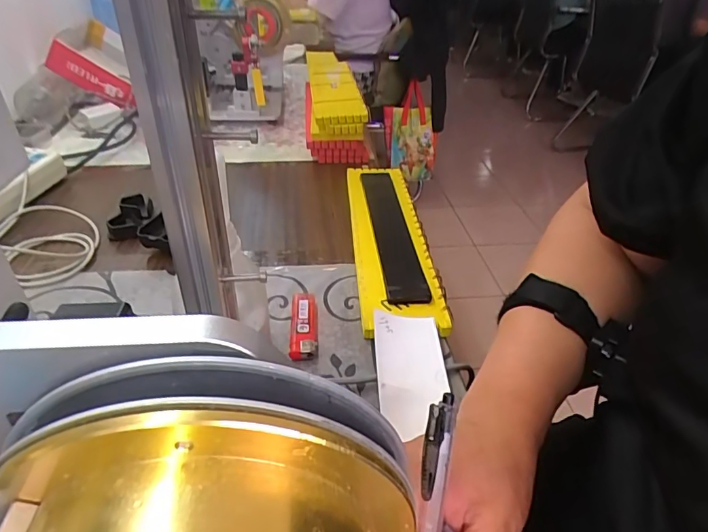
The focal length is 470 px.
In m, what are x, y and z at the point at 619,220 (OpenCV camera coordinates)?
(0.182, -0.032, 0.323)

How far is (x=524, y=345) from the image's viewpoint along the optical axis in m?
0.328

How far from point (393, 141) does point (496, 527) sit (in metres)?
1.618

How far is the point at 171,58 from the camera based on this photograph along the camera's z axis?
180 millimetres

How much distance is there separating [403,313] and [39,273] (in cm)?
38.6

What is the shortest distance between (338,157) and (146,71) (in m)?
0.564

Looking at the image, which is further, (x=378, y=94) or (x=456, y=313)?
(x=378, y=94)

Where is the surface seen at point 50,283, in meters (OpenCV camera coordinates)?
(-0.311, 0.018, 0.481)

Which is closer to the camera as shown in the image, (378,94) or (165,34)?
(165,34)

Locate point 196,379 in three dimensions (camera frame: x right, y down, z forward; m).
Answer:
(-0.040, 0.029, 0.118)

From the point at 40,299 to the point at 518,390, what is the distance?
0.444 meters

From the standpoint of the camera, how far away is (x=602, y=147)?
34.9cm

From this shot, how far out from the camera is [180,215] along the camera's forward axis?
22.3cm

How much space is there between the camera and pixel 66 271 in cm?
49.4

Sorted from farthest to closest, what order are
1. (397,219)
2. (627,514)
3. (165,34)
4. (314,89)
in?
(314,89)
(397,219)
(627,514)
(165,34)

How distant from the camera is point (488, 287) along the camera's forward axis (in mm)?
1575

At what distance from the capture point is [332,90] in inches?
32.57

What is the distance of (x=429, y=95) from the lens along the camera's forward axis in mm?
2057

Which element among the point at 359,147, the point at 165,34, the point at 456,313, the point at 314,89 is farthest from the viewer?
the point at 456,313

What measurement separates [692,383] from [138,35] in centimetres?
26.5

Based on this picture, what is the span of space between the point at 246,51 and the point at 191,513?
851 millimetres

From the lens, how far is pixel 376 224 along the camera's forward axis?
0.563 metres
